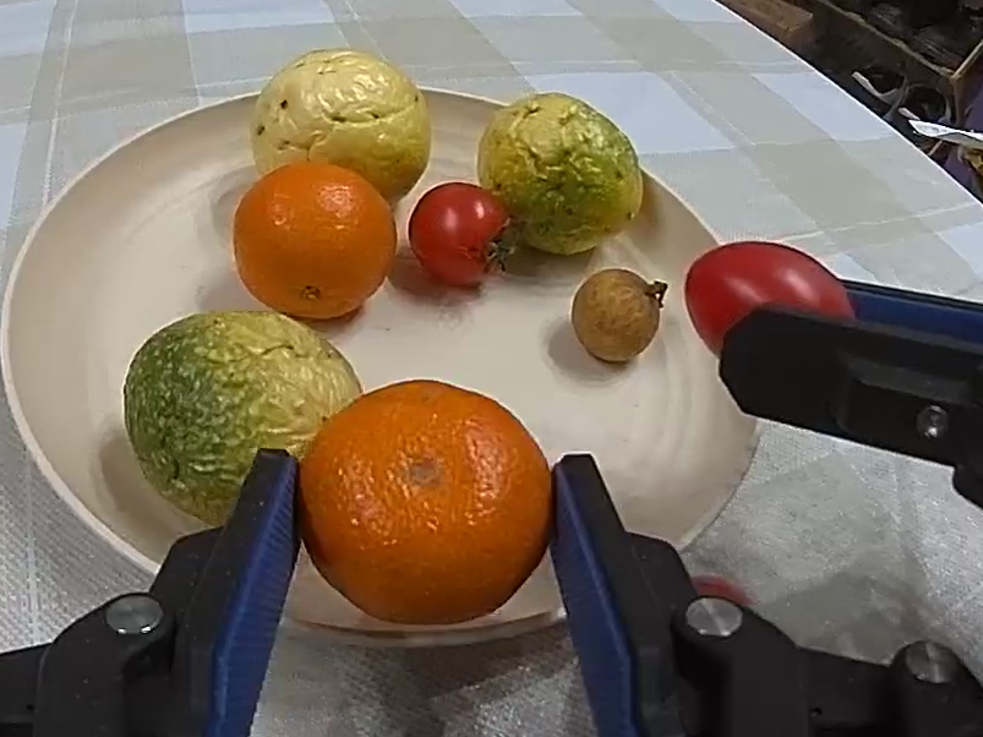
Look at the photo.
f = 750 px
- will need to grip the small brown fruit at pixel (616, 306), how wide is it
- 0.023 meters
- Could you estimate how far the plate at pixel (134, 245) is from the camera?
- 0.211 meters
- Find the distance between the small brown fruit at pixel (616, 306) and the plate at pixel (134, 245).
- 0.138 meters
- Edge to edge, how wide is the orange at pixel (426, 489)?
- 0.038 meters
